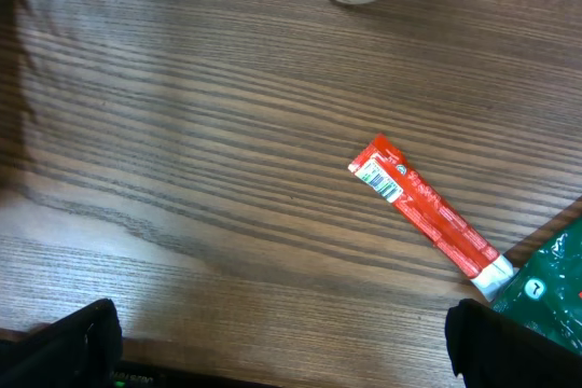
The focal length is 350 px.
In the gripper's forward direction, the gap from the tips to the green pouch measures 121 mm.
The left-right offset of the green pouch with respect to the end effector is 200 mm right.
